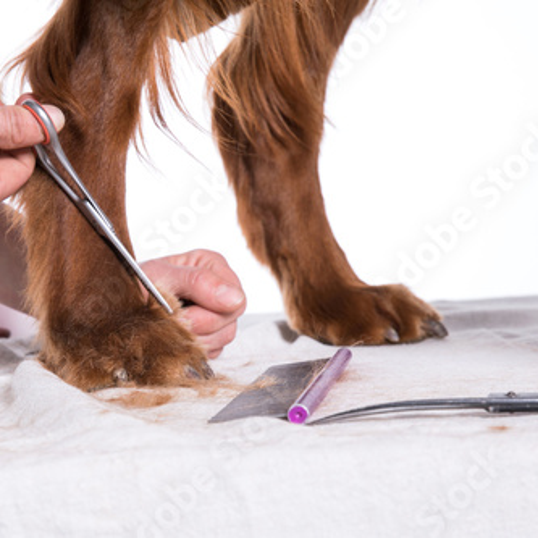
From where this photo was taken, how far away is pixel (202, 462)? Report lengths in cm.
56.7 cm
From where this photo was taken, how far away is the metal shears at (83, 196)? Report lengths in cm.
79.1 cm
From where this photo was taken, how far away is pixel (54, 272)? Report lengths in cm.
80.0 cm
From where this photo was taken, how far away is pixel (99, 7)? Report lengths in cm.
81.1 cm
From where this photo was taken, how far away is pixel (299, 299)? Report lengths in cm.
99.2 cm
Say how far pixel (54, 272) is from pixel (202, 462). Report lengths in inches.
10.4 in
